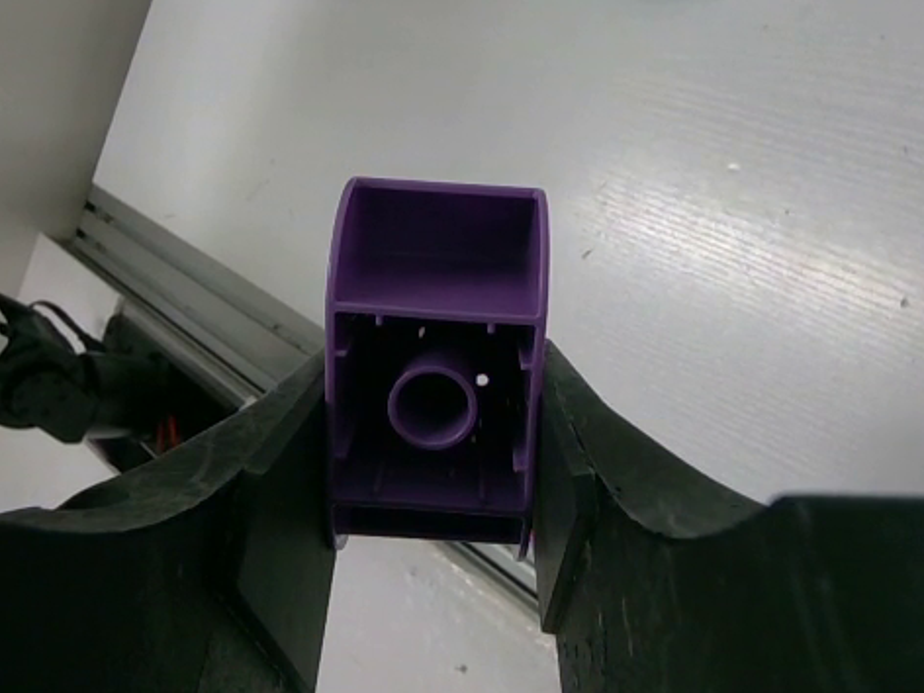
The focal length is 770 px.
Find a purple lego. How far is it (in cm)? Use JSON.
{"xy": [439, 267], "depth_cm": 13.0}
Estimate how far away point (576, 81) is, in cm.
41.5
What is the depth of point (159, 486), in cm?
7.6
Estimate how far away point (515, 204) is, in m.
0.125
